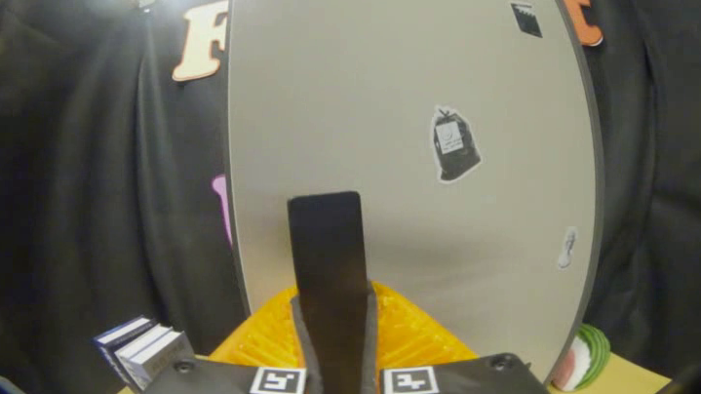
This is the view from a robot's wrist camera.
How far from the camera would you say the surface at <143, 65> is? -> Looks like 84.6 cm.
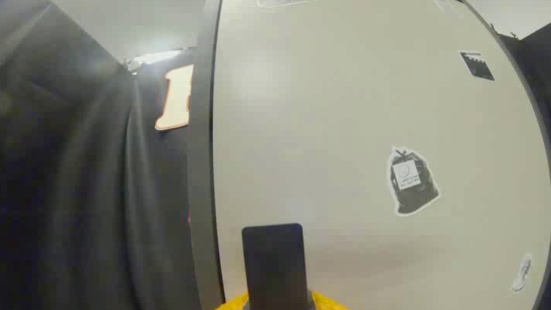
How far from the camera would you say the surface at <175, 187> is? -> Looks like 83.8 cm.
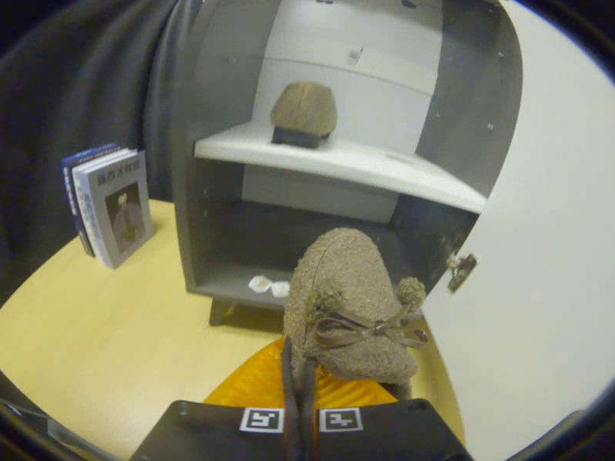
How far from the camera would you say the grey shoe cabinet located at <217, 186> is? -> Looks like 34.3 cm.
